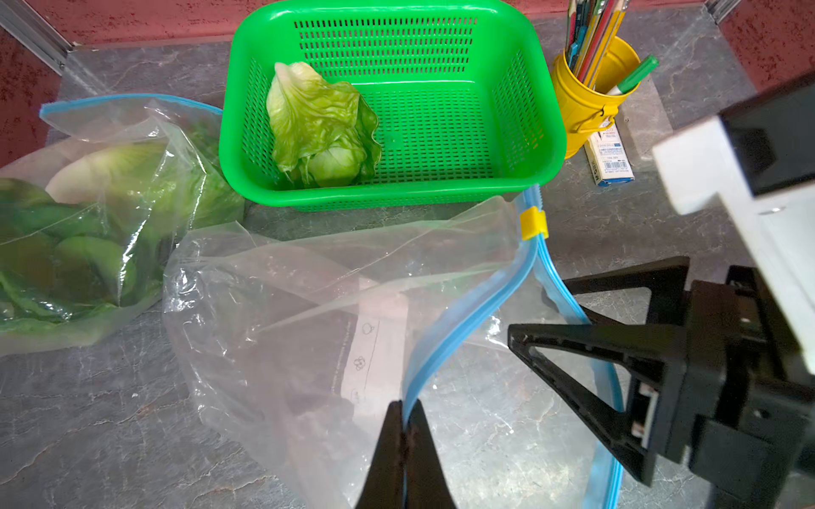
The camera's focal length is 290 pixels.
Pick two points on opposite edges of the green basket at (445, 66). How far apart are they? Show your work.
Actual size ~ 37.2 cm
Edge pixels: (224, 104), (557, 104)
Apparent size = 557 - 224 = 333 px
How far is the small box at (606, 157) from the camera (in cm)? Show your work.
Actual size ~ 5.4 cm
Edge pixels: (589, 163), (625, 152)
Apparent size = sqrt((625 - 589)**2 + (163 - 152)**2) = 38 px
Distance = focal length * actual size / apparent size = 290 * 5.4 / 38 = 41.2 cm
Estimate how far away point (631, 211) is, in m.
0.41
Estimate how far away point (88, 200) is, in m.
0.22
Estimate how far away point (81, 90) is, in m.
0.42
